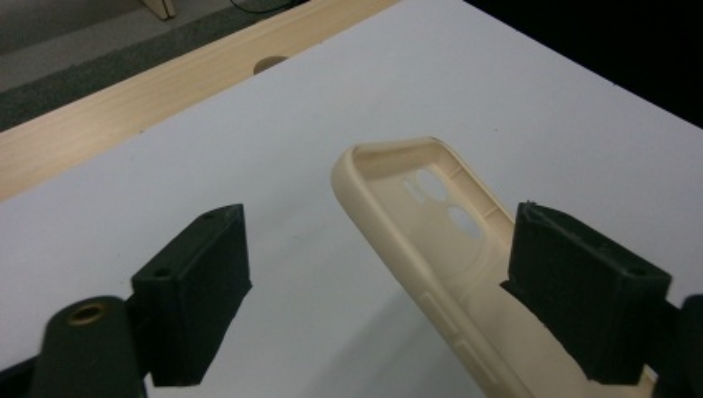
How far from the camera would you say the point at (299, 291) is, in meters? Number only.

0.239

How far from the camera would you say the point at (53, 141) is, in meters? Number only.

0.315

How far from the camera would you say the point at (224, 138) is, in meters? Number only.

0.304

